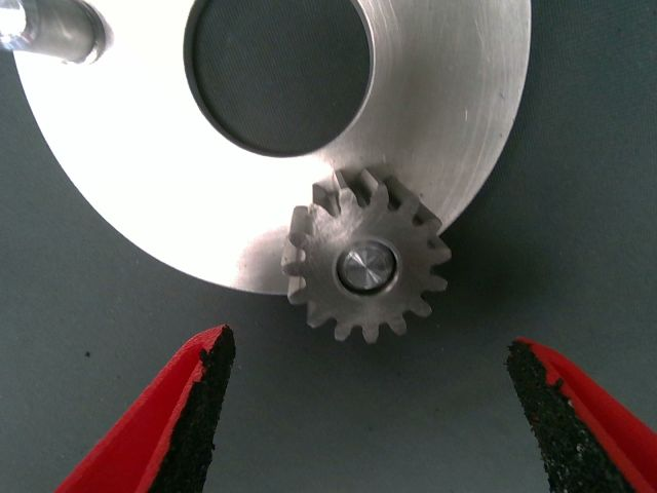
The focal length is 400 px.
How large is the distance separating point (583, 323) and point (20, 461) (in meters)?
0.22

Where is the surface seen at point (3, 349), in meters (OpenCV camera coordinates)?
(-0.115, 0.034, 0.137)

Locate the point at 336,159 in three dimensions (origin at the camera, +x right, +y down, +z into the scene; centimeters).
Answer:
(0.0, -2.5, 10.9)

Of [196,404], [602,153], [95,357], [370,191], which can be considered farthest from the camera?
[95,357]

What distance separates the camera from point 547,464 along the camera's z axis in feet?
0.27

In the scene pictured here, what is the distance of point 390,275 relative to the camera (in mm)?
97

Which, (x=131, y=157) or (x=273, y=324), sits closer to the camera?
(x=131, y=157)

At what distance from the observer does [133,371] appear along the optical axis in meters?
0.14

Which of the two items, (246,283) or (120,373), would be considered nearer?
(246,283)

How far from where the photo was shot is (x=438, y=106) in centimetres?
10.4

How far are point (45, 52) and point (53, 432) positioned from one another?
137 mm

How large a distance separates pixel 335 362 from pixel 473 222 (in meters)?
0.07

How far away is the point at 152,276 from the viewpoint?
0.13 m

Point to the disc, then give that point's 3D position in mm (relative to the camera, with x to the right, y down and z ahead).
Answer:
(123, 195), at (-59, -15, 110)

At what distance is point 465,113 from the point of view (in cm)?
10.5

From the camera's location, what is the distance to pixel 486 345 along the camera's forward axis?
0.473ft

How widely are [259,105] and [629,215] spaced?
12.0cm

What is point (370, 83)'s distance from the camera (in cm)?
10.4
